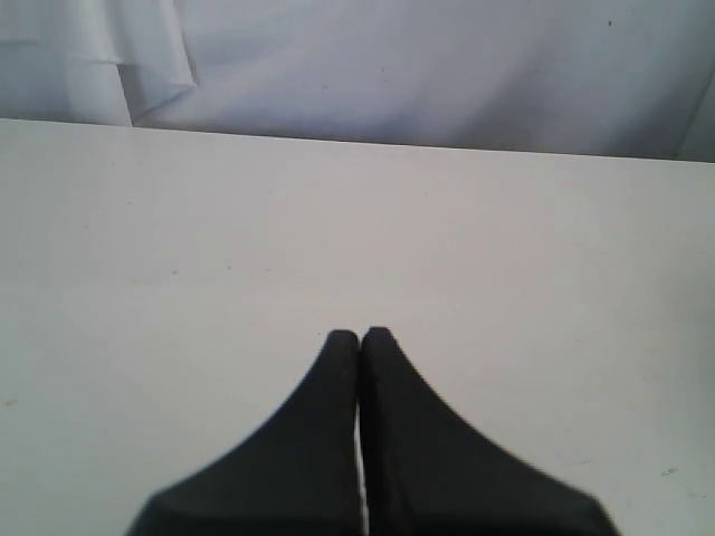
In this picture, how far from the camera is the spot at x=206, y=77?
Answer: 801 mm.
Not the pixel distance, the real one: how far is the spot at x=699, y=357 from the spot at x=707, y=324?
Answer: 44 mm.
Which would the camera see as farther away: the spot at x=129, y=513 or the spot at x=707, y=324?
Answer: The spot at x=707, y=324.
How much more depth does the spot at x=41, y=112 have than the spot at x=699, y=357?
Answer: 425 mm.
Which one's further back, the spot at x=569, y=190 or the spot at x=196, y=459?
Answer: The spot at x=569, y=190.
